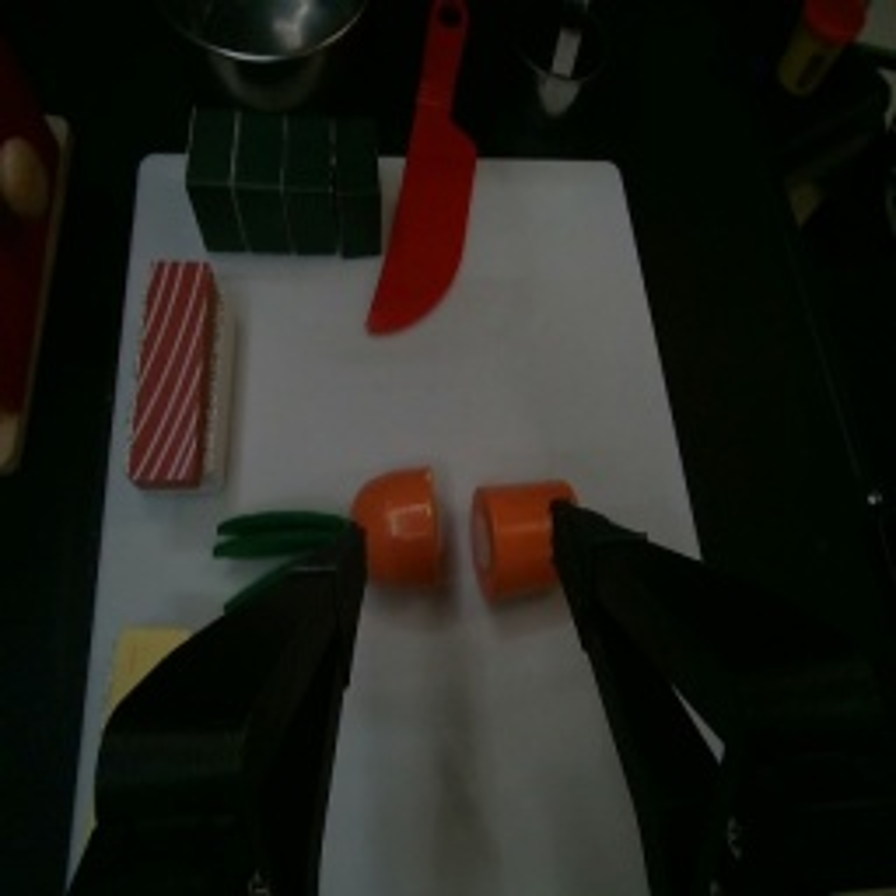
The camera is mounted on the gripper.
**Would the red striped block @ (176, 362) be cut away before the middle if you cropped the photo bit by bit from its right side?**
No.

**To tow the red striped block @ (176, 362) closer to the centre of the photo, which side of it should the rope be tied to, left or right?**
Right.

